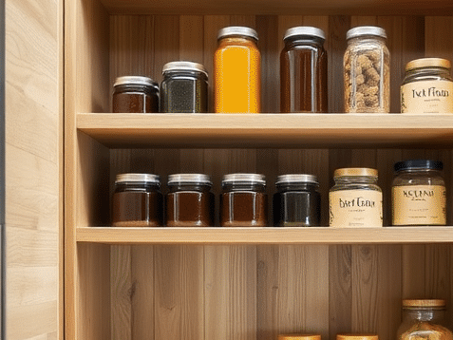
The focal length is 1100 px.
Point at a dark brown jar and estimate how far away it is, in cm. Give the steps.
Location: (304, 71)
Endpoints: (302, 112), (304, 26)
Size in the image = √((304 − 302)² + (112 − 26)²) = 86 px
Physical size ≈ 16.4 cm
Depth = focal length × physical size ÷ size in the image = 1100 × 16.4 ÷ 86 = 209.8 cm
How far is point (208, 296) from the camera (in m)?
2.287
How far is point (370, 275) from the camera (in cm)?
229.4
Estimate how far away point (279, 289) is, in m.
2.291
